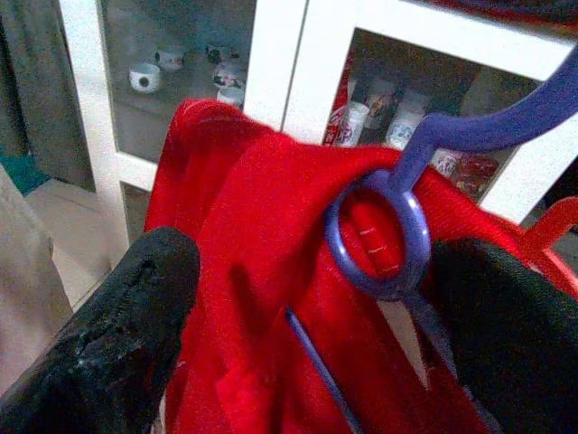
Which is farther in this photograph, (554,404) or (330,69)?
(330,69)

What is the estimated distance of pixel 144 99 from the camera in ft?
2.181

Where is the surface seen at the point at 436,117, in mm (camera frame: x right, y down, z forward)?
(34, -22, 84)

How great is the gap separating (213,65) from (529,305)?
2.427 feet

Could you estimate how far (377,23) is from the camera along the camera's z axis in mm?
415

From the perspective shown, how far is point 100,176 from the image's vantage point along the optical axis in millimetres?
739

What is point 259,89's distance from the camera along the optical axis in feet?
1.662

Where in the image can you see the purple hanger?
[407, 199]

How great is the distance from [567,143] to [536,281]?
46.9 centimetres

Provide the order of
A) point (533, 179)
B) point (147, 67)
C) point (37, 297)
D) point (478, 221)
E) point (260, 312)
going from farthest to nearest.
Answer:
point (147, 67) → point (533, 179) → point (37, 297) → point (260, 312) → point (478, 221)

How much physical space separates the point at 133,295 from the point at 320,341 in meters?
0.088

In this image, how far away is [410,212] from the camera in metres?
0.096

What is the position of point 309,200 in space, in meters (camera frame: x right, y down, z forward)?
(0.006, -0.004, 0.113)

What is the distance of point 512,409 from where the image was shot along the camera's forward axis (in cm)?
6.9

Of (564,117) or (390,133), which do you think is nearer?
(564,117)

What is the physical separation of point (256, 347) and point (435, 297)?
83 mm

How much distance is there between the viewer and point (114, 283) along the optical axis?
0.234 feet

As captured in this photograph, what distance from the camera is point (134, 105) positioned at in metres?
0.661
